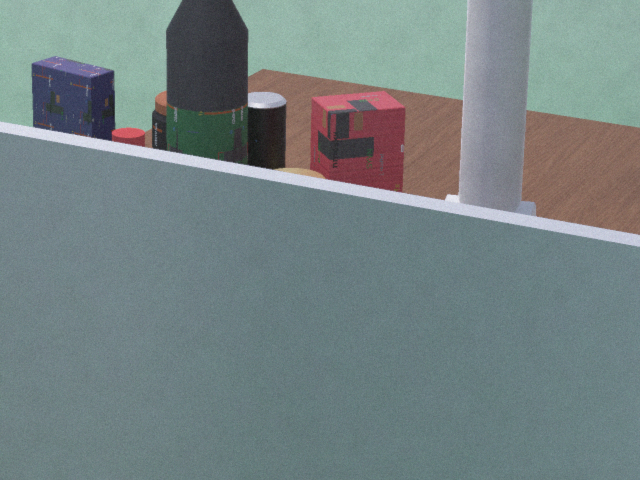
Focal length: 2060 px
camera depth of the point at (x=146, y=219)	4.7 ft
larger camera distance the point at (x=391, y=425) or the point at (x=177, y=126)	the point at (x=177, y=126)
distance camera to the point at (x=126, y=116)	15.6 ft
the point at (x=92, y=427) depth (from camera)	5.0 ft
the point at (x=396, y=170) depth	7.2 ft
range to the point at (x=609, y=330)	4.3 ft
